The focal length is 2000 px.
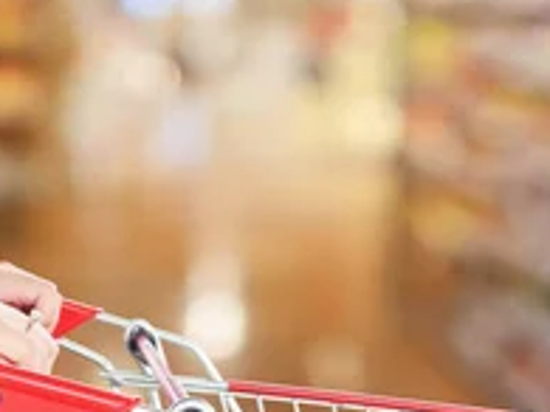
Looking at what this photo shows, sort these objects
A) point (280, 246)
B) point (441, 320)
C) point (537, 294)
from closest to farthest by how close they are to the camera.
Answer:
1. point (537, 294)
2. point (441, 320)
3. point (280, 246)

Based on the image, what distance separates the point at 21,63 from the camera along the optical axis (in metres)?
13.5

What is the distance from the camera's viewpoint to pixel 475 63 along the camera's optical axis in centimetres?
889

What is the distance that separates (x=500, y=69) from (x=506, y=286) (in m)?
0.96

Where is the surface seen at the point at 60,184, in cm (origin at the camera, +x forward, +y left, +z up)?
(1435, 150, 15)

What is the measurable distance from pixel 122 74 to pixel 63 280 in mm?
14096

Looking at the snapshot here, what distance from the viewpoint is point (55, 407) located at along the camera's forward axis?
4.08 ft

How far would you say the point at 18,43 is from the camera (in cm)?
1344

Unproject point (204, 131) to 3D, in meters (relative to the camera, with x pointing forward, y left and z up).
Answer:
(21.51, 0.74, 0.79)

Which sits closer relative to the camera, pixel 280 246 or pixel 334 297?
pixel 334 297

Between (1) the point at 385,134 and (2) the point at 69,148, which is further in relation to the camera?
(1) the point at 385,134

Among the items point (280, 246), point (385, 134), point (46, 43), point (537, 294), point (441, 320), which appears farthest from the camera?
point (385, 134)

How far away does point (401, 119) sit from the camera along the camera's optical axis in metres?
11.1

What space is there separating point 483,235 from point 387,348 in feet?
2.08

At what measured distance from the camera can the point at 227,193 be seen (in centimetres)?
1565

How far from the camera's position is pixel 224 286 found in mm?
10261

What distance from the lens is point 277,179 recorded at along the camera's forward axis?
1703cm

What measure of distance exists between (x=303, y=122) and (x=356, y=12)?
2.08 m

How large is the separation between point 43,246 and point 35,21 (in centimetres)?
309

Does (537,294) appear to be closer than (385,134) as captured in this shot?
Yes

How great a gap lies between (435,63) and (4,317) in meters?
8.85

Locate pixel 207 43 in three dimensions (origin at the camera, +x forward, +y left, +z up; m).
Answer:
(24.49, 0.81, 1.96)

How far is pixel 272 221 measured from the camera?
13633 millimetres
